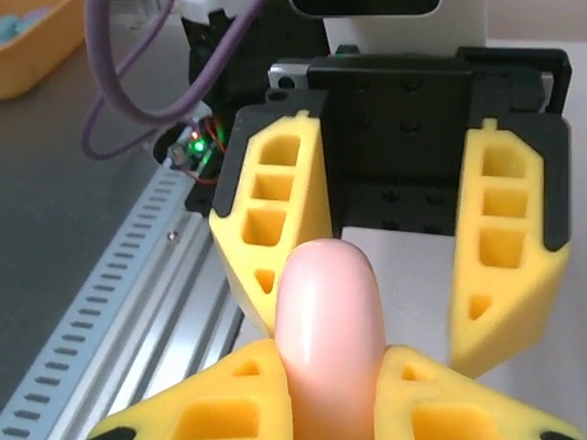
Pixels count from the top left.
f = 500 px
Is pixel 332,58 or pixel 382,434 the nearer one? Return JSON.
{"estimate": "pixel 382,434"}
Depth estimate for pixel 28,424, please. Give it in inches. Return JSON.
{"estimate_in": 13.1}
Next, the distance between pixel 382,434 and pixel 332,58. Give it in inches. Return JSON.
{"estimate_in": 4.9}
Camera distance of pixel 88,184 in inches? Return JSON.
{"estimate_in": 19.4}
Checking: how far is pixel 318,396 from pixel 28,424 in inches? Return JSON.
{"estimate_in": 12.6}
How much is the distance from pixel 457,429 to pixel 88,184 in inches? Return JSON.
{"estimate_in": 18.9}
